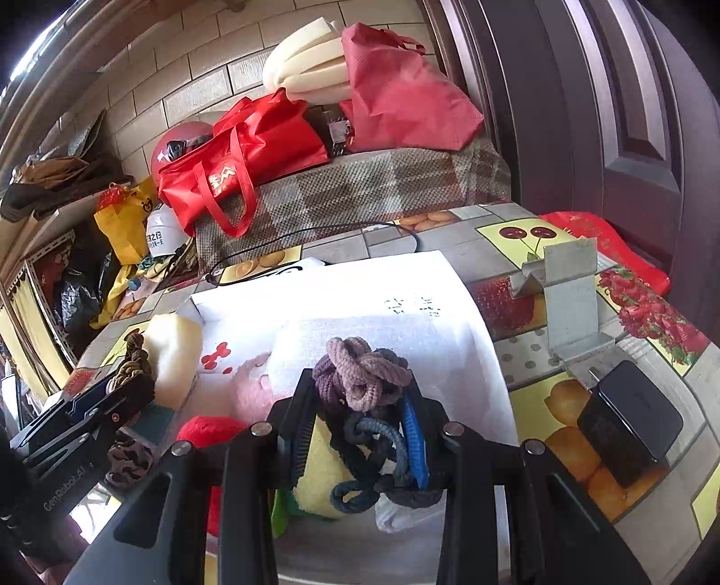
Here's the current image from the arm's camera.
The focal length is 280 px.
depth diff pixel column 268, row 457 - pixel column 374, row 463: -2 cm
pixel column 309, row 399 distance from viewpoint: 10 cm
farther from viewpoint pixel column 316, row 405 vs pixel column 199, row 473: Pixel column 316, row 405
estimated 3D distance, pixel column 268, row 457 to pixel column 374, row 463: 4 cm
